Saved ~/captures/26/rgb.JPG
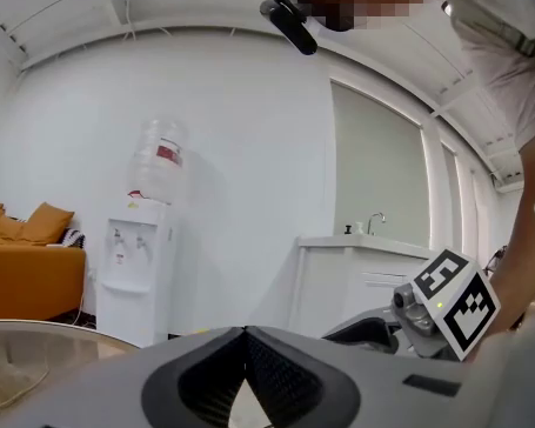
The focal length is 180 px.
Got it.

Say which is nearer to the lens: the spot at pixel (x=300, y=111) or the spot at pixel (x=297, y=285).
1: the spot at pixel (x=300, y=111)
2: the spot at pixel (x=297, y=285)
2
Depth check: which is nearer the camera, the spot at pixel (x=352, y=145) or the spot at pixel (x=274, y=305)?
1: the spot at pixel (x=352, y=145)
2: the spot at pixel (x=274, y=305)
2
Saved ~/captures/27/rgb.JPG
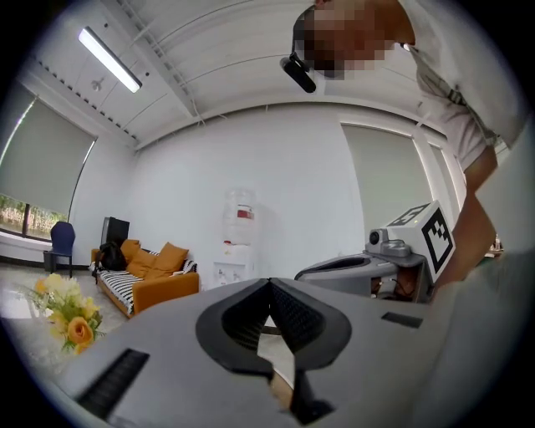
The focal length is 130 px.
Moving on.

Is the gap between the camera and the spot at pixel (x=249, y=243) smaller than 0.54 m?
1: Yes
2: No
2
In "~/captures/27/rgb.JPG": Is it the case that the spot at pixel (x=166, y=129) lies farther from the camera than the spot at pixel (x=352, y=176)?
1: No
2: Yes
2
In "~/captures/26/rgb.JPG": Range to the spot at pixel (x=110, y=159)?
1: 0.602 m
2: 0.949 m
2
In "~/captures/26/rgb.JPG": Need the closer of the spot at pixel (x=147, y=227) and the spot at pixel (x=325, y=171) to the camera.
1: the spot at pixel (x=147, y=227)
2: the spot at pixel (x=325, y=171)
1
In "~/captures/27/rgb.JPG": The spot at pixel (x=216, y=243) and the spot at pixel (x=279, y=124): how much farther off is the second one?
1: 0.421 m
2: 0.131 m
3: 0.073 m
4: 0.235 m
4
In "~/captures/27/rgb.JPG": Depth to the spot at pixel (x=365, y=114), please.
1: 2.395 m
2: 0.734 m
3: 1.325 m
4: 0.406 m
3
